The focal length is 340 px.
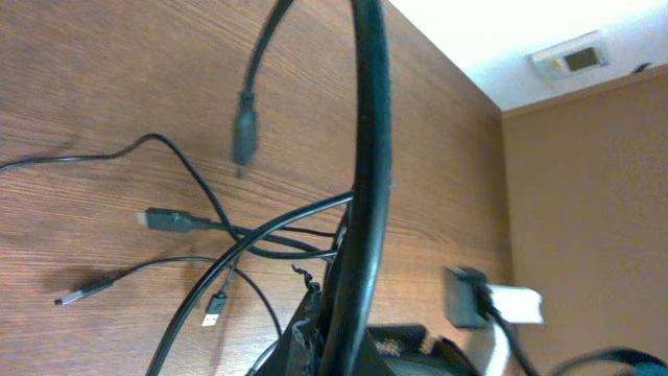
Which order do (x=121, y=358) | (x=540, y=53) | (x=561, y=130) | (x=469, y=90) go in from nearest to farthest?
(x=121, y=358)
(x=540, y=53)
(x=469, y=90)
(x=561, y=130)

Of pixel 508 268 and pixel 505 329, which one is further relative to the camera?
pixel 508 268

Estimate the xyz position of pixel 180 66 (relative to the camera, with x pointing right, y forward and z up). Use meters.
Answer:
(-0.147, 0.320, 0.116)

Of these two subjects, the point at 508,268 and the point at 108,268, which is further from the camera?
the point at 508,268

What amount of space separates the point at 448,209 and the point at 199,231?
504 mm

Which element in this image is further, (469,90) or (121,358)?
(469,90)

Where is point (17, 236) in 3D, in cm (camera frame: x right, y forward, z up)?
(-21.2, 22.4, -3.2)

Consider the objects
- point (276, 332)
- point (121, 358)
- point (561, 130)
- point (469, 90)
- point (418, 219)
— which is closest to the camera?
point (121, 358)

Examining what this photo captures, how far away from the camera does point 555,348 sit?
31.29 inches

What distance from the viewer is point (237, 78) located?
1.192 feet

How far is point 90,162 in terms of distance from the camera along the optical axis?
25.8 centimetres

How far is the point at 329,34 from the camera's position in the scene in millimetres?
482

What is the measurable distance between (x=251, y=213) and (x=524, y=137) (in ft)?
2.908

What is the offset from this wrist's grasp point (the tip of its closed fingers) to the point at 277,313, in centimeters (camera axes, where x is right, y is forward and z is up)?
(-6.1, 26.7, -10.0)

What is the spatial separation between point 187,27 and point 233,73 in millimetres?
59

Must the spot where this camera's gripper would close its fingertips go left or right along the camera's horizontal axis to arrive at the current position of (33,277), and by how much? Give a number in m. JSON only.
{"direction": "left", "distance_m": 0.203}

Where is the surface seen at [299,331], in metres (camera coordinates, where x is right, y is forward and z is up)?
(-0.007, 0.070, -0.030)

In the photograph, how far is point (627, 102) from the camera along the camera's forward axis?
817mm

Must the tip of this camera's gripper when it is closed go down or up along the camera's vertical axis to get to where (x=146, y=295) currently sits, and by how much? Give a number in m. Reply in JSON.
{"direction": "down", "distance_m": 0.053}

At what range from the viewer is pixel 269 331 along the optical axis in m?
0.353

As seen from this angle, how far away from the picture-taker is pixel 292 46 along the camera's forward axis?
429mm

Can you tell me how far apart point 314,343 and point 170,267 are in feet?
0.876

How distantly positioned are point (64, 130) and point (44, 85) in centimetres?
3.4

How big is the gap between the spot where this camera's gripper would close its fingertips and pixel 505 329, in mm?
193

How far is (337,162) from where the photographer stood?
0.461 m

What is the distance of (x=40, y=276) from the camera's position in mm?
230

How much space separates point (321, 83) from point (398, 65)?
0.215 metres
